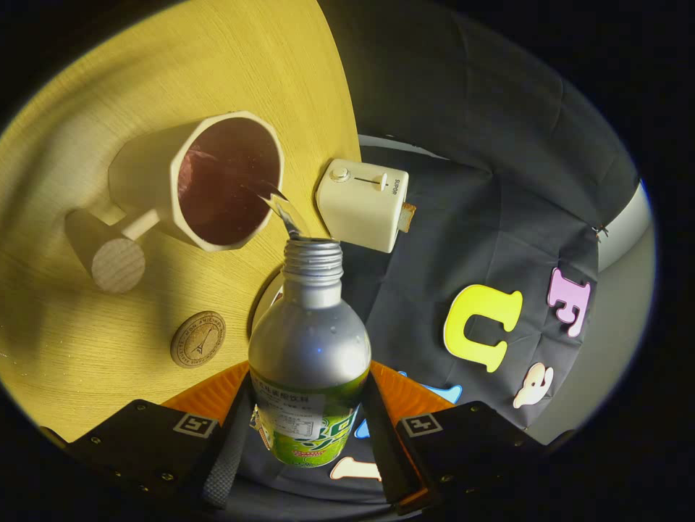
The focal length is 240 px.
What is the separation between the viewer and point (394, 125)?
2.387 feet

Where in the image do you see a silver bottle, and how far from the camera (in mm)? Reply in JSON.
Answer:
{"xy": [310, 341], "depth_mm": 92}

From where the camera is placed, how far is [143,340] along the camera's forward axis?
152 millimetres

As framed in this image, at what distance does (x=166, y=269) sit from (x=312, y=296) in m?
0.173

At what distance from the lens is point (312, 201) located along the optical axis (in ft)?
1.470

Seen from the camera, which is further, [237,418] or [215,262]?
[215,262]

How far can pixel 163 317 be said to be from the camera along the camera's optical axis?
0.177 metres

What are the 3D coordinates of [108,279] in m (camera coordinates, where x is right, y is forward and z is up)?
(-0.080, 0.049, -0.006)

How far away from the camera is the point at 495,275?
27.67 inches

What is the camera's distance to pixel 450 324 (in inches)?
26.24

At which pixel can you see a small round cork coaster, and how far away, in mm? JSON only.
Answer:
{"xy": [198, 339], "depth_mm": 230}

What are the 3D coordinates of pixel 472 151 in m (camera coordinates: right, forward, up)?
(0.487, 0.712, 0.469)

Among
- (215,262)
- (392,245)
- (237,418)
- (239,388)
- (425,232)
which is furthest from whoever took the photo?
(425,232)

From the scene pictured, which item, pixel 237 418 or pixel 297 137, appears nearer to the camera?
pixel 237 418

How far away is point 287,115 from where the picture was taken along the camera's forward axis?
0.284 m

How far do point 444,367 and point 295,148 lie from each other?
0.764 m

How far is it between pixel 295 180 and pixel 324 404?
368mm

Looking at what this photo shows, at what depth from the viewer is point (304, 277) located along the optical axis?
9.7 centimetres

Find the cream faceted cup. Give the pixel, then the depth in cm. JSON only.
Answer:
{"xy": [219, 181], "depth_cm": 13.9}

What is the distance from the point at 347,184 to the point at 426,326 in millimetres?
520

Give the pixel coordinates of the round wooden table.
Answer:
(60, 341)

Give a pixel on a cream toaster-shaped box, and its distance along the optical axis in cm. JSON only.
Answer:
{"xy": [363, 203], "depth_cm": 40.7}
